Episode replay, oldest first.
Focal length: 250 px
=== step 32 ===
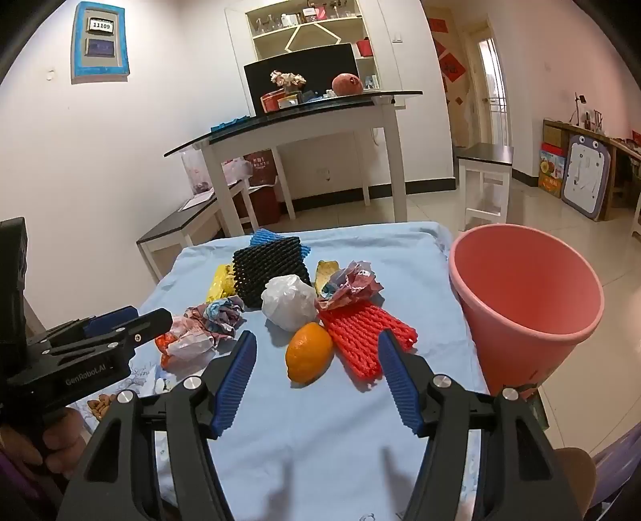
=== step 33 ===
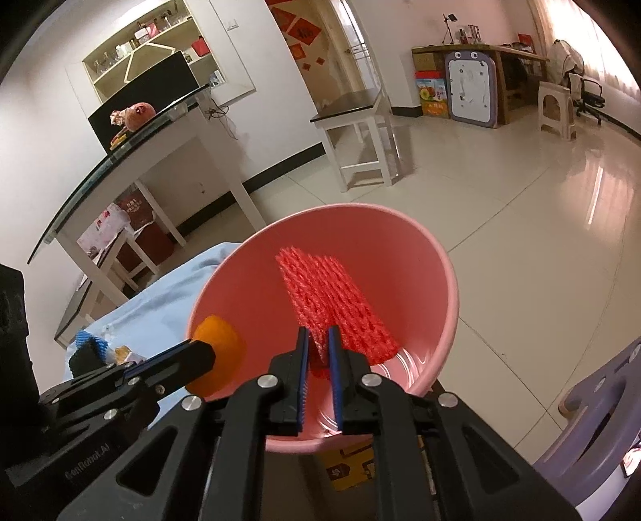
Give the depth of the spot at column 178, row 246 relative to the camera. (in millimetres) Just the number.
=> 1709
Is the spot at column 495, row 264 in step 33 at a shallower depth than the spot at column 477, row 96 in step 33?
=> yes
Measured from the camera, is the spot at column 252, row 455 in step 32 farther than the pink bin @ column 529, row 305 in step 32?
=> no
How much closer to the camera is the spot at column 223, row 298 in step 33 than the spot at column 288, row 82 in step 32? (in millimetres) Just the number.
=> 890
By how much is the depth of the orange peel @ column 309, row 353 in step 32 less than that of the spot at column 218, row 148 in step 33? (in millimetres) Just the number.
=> 396
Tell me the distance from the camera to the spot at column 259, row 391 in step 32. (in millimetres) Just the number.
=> 207
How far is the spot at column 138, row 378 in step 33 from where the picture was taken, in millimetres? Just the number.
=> 85
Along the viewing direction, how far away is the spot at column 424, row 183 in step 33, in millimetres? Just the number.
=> 1140
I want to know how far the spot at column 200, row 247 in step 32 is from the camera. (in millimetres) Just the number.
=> 499
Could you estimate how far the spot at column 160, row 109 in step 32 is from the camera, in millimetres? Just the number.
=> 1049
